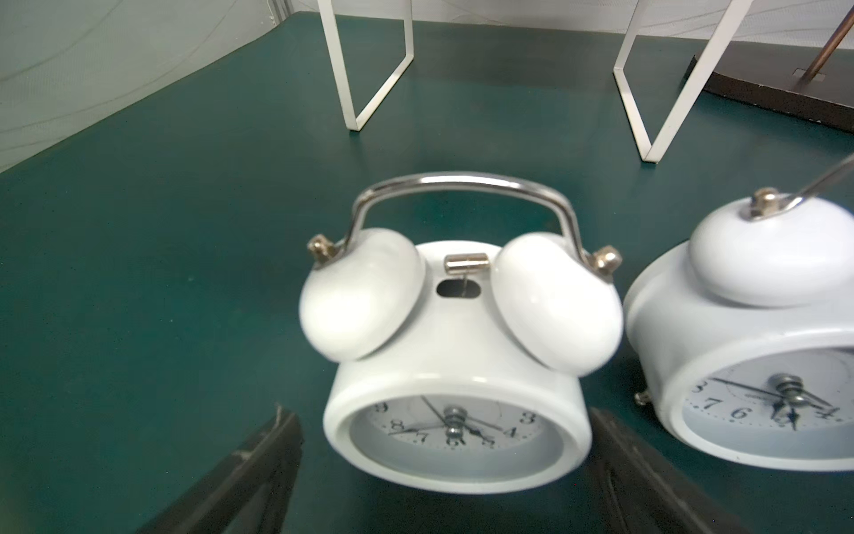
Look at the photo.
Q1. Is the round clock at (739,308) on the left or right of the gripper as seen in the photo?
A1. right

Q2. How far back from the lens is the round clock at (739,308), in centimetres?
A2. about 9.1 cm

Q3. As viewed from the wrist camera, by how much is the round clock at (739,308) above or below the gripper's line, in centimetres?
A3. 3.5 cm up

